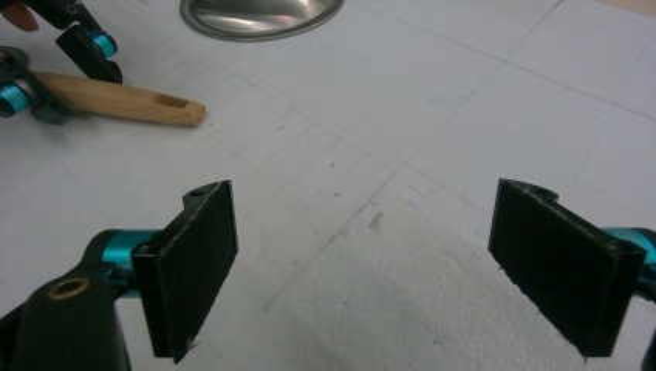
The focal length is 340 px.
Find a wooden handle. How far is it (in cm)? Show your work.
Position in the image: (96, 96)
Edges: (116, 115), (121, 86)
Size in pixels = sqrt((121 - 116)^2 + (115 - 86)^2) = 29 px
Actual size ≈ 1.8 cm
Depth = focal length * actual size / size in pixels = 340 * 1.8 / 29 = 21.1 cm
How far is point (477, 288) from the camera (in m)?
0.15
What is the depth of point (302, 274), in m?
0.15
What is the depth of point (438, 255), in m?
0.16
